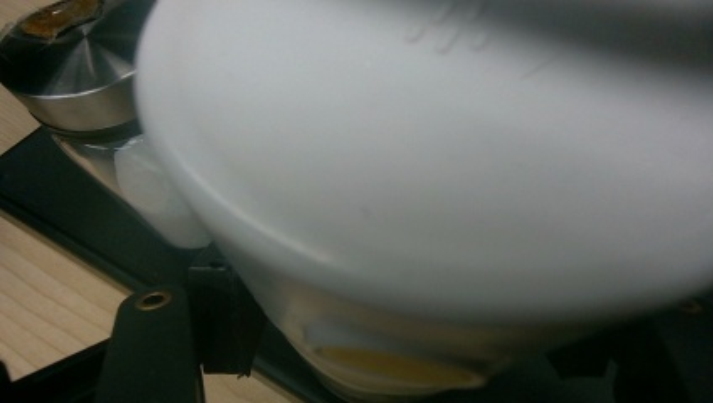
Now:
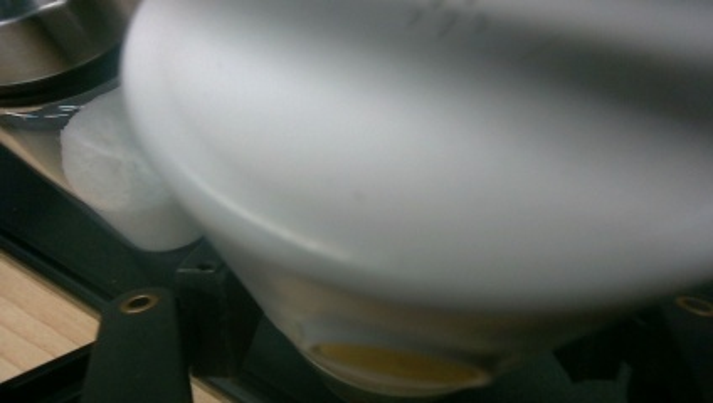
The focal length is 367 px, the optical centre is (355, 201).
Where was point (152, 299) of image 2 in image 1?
on the gripper
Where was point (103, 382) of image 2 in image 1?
on the gripper
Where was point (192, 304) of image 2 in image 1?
on the gripper
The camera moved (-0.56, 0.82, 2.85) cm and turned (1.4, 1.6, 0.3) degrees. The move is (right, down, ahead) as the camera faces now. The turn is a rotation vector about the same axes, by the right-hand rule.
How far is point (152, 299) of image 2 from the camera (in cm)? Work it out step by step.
In image 1: it moves with the camera, so can't triangulate
Depth ≈ 6.7 cm
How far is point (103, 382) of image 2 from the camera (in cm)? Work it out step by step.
In image 1: it moves with the camera, so can't triangulate
Depth ≈ 5.0 cm
